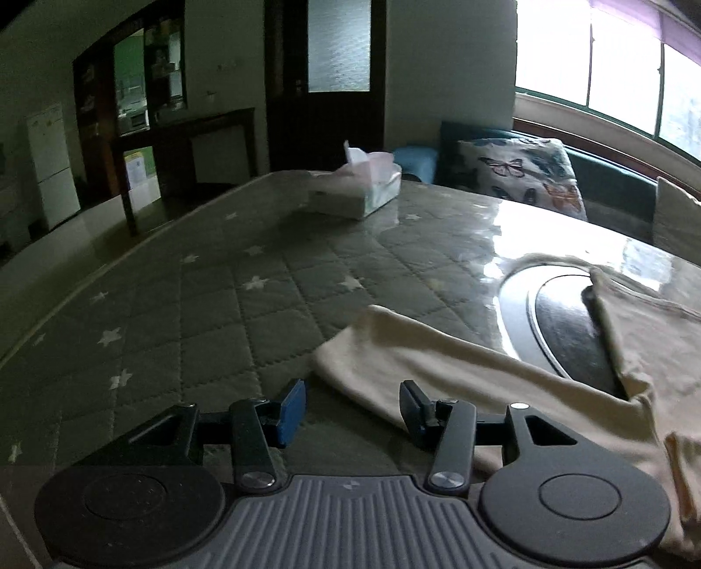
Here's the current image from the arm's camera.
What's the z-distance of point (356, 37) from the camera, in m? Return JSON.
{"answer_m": 1.738}
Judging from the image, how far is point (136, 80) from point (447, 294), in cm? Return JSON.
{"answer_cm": 445.2}
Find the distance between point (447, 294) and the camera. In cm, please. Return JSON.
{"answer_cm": 28.7}
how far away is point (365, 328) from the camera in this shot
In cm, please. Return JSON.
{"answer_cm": 23.2}
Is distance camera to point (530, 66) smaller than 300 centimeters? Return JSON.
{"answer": true}
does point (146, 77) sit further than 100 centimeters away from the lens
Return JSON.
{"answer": true}
